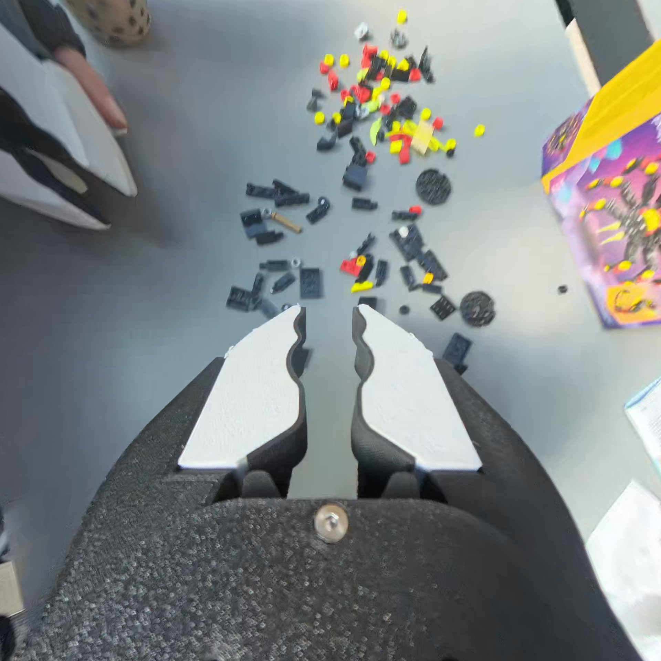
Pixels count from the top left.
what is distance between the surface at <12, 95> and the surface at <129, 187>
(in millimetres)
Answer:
about 52 millimetres
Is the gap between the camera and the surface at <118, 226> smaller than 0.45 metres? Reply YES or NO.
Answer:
YES
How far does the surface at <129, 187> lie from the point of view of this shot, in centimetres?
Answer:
about 15.2 centimetres
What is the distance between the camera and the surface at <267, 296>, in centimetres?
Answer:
about 22.0 centimetres
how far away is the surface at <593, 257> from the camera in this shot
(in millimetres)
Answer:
about 250 millimetres
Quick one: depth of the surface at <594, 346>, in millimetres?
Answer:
about 260 millimetres
